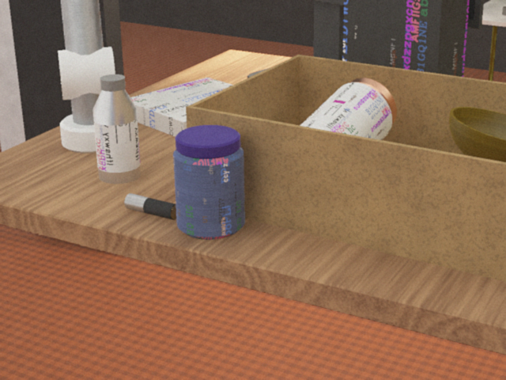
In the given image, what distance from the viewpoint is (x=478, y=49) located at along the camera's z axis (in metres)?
4.192

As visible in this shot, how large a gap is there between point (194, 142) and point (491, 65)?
6.048ft

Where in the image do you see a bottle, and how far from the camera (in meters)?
(116, 132), 1.115 meters

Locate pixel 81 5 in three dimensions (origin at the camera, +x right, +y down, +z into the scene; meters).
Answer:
(-0.226, -0.243, 1.216)

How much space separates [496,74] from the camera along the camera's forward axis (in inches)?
162.74

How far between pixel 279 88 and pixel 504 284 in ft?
1.420

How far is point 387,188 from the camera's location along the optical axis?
36.58 inches

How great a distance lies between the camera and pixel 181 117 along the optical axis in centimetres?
128.9

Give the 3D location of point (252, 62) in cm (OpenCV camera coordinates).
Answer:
(-0.1, -23.0, 166.0)

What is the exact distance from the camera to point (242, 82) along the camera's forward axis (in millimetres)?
1116

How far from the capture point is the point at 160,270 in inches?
96.94

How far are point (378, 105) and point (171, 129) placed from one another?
13.75 inches

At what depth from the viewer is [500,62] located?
4160 millimetres

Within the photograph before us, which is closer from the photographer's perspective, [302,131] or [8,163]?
[302,131]

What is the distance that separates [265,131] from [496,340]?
0.326m

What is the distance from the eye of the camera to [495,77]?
4.099m

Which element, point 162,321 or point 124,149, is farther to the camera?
point 162,321

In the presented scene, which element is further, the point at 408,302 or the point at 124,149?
the point at 124,149
